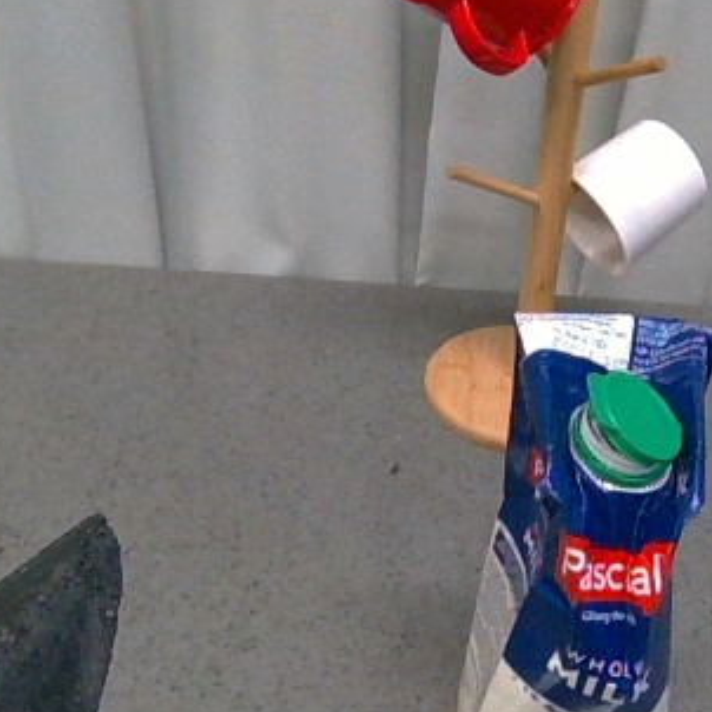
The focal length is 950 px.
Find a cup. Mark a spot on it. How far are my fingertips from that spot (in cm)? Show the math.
Where the fingertips would meet: pixel (514, 551), depth ≈ 10.2 cm
Cup: pixel (642, 182), depth ≈ 52.6 cm
Ahead = object depth - fingertip depth = 52.6 - 10.2 = 42.4 cm
Right of the fingertips ≈ 11.5 cm
Down from the fingertips ≈ -12.9 cm
Total distance = sqrt(ahead^2 + right^2 + down^2) = sqrt(42.4^2 + 11.5^2 + (-12.9)^2) = 45.8 cm
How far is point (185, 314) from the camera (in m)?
0.677
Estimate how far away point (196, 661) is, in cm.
42.4
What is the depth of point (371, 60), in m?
0.635
